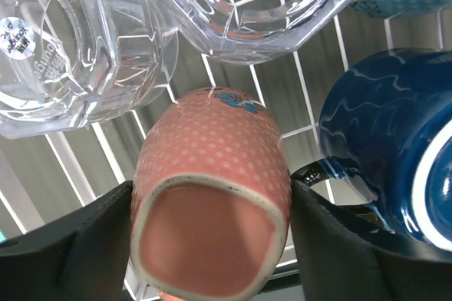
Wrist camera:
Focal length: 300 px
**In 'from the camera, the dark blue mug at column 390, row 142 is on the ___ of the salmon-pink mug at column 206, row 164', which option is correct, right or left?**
right

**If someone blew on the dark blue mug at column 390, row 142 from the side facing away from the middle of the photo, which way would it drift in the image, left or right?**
left

